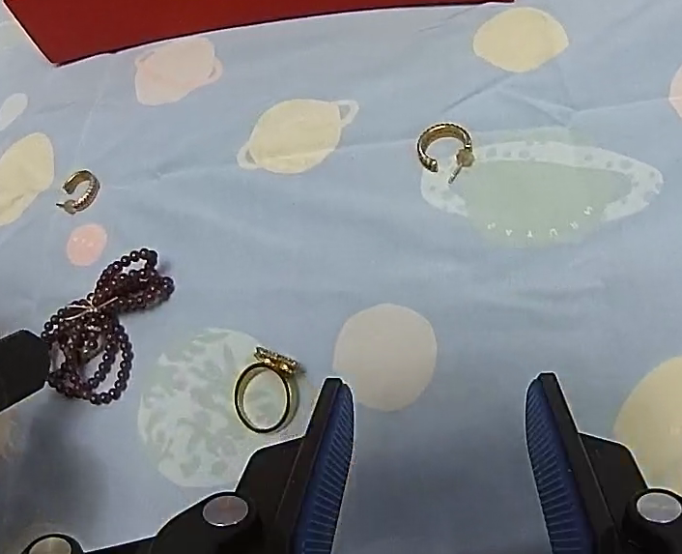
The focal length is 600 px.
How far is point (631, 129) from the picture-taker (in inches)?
6.72

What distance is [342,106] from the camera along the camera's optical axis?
20.8cm

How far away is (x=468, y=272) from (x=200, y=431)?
0.301 ft

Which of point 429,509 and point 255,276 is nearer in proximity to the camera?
point 429,509

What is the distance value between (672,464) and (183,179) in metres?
0.19

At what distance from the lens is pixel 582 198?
0.17 meters

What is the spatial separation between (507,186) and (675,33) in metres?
0.09

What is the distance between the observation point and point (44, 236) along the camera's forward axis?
228mm

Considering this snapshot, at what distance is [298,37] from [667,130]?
0.15 m

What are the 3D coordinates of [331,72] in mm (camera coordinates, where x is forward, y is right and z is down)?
(218, -5, -77)

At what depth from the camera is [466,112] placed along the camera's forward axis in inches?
7.55

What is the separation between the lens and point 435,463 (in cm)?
14.8

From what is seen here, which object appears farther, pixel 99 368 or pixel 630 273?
pixel 99 368

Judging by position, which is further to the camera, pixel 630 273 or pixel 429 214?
pixel 429 214

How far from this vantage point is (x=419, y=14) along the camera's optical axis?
8.63 inches

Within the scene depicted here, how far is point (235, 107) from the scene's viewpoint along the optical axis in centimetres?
22.4

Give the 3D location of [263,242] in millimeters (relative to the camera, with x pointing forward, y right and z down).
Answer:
(193, -25, -11)
